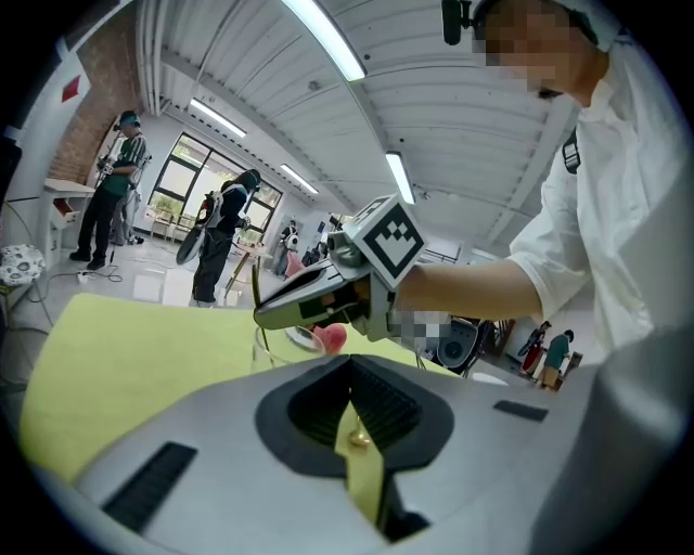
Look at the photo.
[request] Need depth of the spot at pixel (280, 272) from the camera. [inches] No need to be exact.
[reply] Approx. 166 in
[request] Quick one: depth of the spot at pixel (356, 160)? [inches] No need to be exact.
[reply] Approx. 97 in
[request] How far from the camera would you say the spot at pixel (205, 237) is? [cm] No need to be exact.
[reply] Approx. 126 cm
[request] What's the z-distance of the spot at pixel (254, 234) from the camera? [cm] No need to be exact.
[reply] Approx. 433 cm
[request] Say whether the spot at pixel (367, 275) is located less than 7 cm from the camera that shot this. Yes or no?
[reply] No
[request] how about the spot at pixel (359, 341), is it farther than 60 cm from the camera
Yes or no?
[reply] No
